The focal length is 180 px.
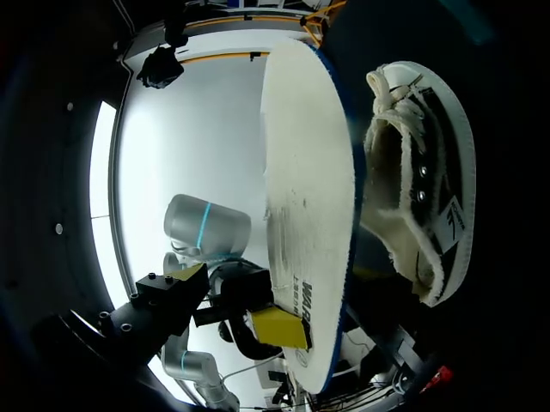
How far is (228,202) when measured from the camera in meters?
1.55

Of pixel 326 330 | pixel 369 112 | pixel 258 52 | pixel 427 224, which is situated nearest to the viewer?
pixel 326 330

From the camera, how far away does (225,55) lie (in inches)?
39.70

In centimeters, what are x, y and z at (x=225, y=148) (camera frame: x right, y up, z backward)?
(-45.0, 48.7, -151.9)

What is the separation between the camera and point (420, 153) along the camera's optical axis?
9.2 cm

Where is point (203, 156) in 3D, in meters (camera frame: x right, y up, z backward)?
(-0.652, 0.421, -1.495)

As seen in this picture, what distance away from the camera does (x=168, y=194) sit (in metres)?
1.48

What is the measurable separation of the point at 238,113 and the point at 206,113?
12.09 inches

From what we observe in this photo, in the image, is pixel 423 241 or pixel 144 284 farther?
pixel 423 241

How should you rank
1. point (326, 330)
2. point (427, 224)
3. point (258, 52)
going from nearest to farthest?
point (326, 330) → point (427, 224) → point (258, 52)

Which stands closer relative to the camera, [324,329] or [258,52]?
[324,329]

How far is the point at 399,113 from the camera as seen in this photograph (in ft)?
0.33

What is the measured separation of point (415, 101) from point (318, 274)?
15.1 centimetres

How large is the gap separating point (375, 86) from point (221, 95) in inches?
69.26

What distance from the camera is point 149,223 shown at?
1.48 meters

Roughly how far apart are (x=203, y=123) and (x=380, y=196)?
169.9cm

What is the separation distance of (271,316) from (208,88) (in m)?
1.93

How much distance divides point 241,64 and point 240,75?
0.533ft

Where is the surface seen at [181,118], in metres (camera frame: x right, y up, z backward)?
(-0.906, 0.815, -1.434)

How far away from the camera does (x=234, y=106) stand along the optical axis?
1.50m

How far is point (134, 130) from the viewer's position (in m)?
1.37

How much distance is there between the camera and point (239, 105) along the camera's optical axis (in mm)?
1503

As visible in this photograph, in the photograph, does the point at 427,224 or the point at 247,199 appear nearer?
the point at 427,224
